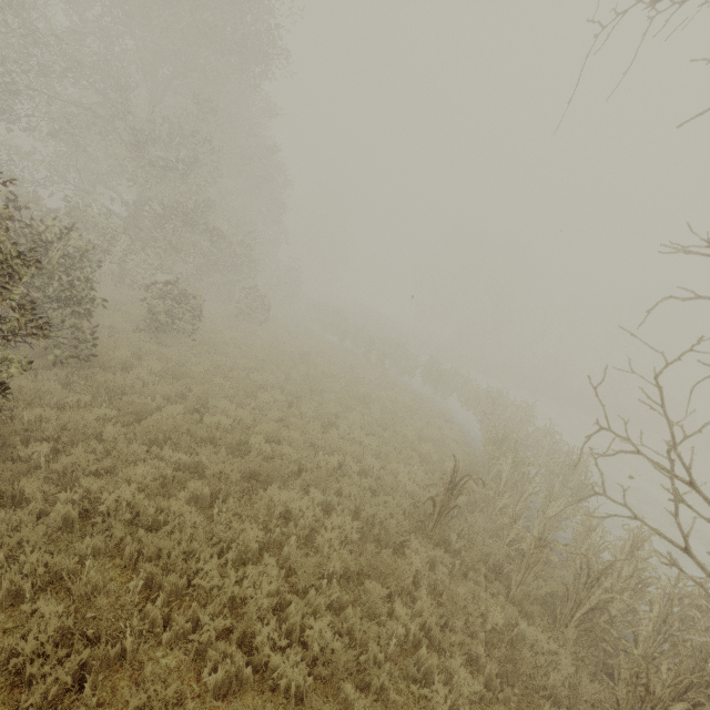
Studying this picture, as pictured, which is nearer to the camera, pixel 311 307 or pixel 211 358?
pixel 211 358

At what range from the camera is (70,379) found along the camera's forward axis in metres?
8.62

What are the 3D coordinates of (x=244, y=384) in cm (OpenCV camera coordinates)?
(-362, 96, 1164)

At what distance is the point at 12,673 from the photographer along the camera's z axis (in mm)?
3473

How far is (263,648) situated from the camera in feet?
13.6

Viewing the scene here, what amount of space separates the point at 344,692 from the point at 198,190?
1639cm

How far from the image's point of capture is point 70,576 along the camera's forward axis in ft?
14.8

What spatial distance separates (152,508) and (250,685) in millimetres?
2781

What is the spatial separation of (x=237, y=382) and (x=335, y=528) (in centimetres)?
659

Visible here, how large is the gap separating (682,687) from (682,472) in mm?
26862

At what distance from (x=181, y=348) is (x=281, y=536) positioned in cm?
886

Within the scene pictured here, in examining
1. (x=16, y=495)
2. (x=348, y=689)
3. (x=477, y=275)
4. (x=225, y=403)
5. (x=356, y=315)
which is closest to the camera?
(x=348, y=689)

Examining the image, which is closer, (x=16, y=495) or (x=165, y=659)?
(x=165, y=659)

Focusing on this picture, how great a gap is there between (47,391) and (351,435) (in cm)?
741

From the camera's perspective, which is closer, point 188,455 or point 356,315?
point 188,455

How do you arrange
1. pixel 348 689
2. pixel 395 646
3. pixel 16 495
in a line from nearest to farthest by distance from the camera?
pixel 348 689 → pixel 395 646 → pixel 16 495

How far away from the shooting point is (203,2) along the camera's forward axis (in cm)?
1484

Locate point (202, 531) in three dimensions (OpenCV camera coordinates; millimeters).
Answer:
(-2268, 2630, 5277)

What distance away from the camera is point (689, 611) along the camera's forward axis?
5.98 meters

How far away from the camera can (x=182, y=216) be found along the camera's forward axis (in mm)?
14633
